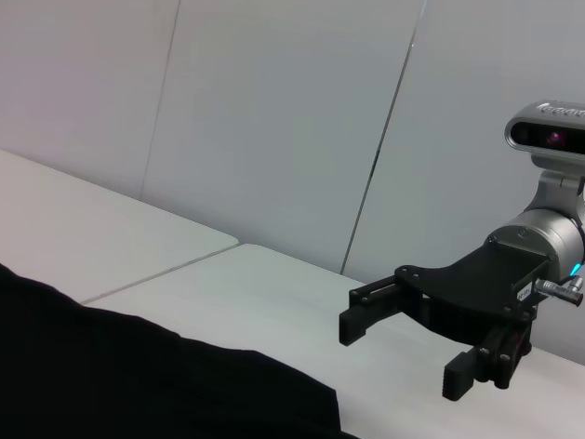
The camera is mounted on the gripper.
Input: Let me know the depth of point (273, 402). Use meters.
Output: 0.457 meters
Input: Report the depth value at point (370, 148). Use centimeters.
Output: 83.1 centimeters
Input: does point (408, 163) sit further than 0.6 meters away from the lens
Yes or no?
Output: Yes
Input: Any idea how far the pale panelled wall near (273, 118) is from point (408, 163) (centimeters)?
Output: 21.6 centimeters
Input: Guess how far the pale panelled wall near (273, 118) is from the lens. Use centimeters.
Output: 87.1 centimeters
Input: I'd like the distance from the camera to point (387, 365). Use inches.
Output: 23.3 inches
